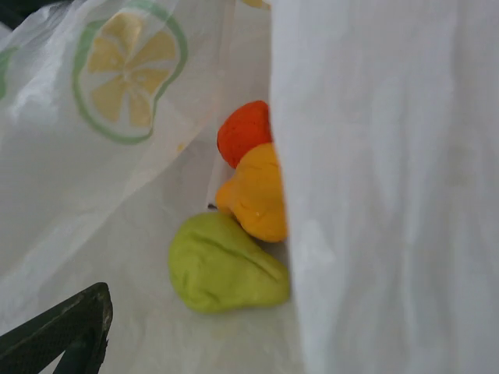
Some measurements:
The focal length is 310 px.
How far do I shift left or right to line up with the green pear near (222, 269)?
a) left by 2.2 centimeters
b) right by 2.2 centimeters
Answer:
a
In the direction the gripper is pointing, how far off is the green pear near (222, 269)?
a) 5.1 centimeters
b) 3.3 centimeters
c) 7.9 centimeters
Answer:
c
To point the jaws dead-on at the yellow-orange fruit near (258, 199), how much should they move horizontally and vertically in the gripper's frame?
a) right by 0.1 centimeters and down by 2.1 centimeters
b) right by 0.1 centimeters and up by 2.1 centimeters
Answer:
a
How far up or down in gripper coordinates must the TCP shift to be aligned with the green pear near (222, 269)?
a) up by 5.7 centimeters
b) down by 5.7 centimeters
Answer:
b
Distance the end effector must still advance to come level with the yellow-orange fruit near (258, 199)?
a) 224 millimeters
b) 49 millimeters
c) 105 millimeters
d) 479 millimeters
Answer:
c
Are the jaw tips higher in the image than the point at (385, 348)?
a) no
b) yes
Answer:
b
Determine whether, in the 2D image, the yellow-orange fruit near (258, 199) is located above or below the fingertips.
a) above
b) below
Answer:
a
